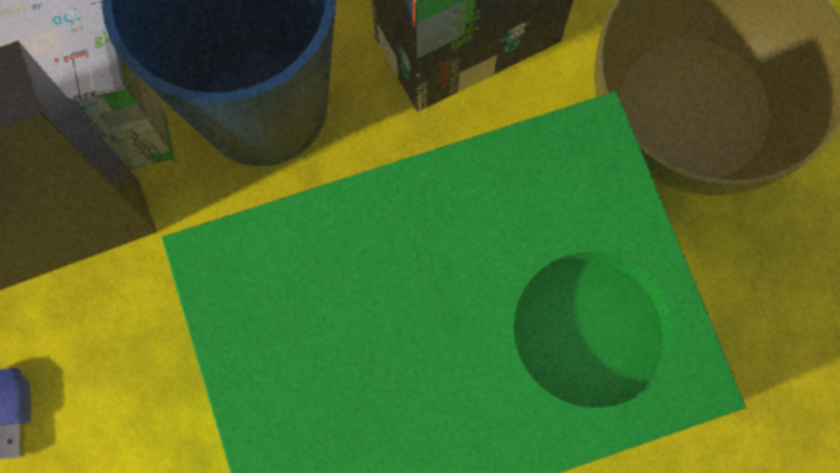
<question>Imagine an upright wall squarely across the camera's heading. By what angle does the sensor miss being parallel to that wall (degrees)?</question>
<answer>74 degrees.</answer>
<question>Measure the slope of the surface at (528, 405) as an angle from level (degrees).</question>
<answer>0 degrees.</answer>
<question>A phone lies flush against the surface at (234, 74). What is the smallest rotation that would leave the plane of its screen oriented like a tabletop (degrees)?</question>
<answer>0 degrees.</answer>
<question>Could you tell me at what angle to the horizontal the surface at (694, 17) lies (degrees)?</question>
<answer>59 degrees.</answer>
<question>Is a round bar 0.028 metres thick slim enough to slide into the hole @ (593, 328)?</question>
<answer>Yep.</answer>
